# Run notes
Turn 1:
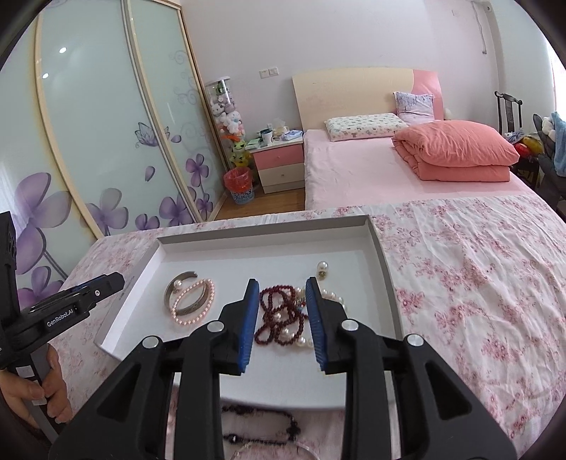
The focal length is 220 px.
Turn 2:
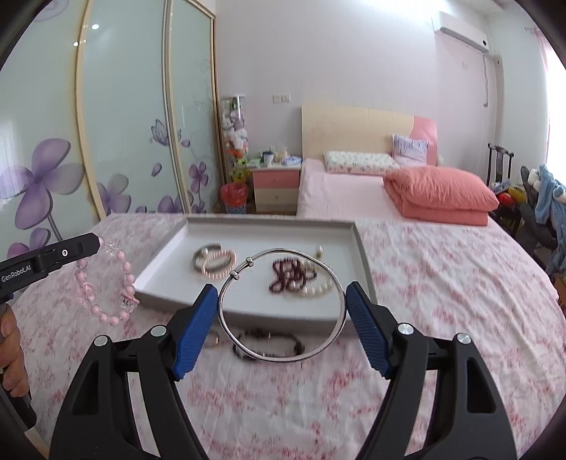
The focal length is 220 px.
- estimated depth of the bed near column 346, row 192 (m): 1.4
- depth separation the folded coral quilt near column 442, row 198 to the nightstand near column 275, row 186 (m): 1.1
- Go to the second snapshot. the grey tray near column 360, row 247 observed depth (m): 0.3
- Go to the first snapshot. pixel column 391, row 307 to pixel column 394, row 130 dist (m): 1.7
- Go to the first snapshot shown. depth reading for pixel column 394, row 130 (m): 1.4
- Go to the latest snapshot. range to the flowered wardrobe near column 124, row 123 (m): 0.9
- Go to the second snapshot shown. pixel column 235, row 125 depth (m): 1.9
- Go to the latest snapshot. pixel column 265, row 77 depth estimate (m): 1.8
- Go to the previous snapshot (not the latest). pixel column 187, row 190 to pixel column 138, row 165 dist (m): 0.5
